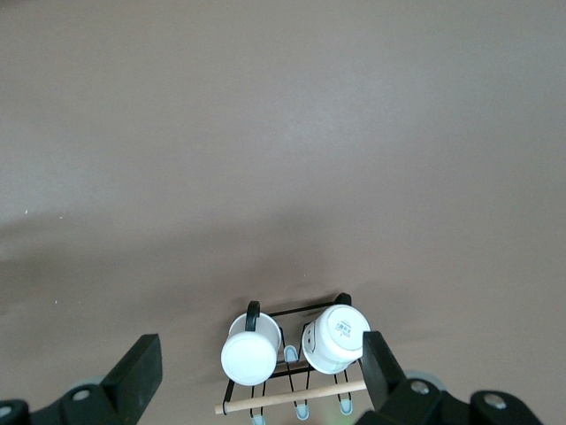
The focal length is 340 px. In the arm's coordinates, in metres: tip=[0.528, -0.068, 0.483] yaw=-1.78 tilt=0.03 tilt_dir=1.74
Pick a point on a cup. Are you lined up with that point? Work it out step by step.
Cup: at (332, 340)
Where the gripper would land: (284, 213)
Offset right in the picture ≈ 0.074 m
Offset up in the picture ≈ -0.176 m
Picture right, in the arm's axes = (cos(yaw), sin(yaw)) = (cos(-1.78), sin(-1.78)) = (-0.208, -0.978)
Picture up, in the arm's axes = (-sin(yaw), cos(yaw)) = (0.978, -0.208)
Move = offset right × picture right + offset up × picture up = 0.074 × (-0.208, -0.978) + (-0.176) × (0.978, -0.208) = (-0.188, -0.036) m
New position = tip + move = (0.528, -0.068) + (-0.188, -0.036) = (0.340, -0.104) m
Length of the move = √((-0.188)² + (-0.036)²) = 0.191 m
Lined up (within 0.02 m)? 0.191 ≥ 0.02, so no
